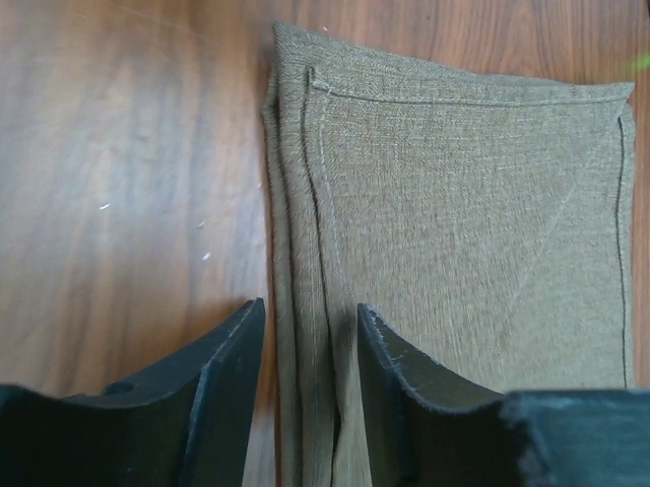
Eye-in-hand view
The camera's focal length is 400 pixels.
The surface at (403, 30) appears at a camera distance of 0.193m.
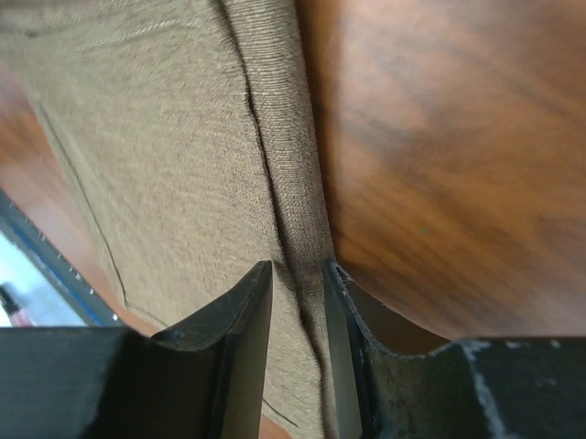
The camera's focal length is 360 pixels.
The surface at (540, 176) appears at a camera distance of 0.092m.
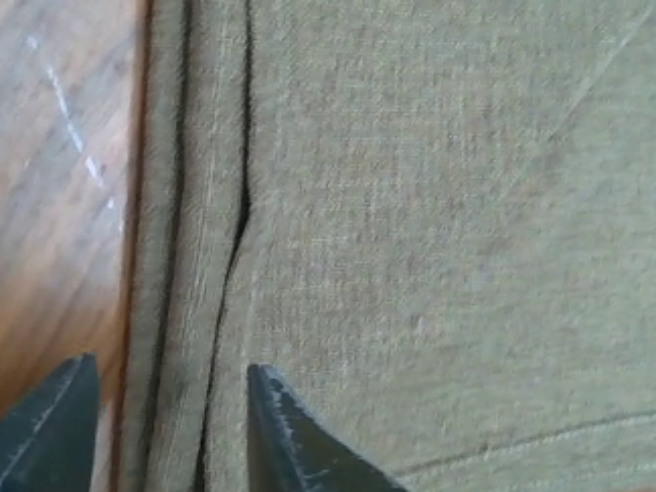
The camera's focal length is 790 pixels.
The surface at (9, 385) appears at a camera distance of 0.160m.
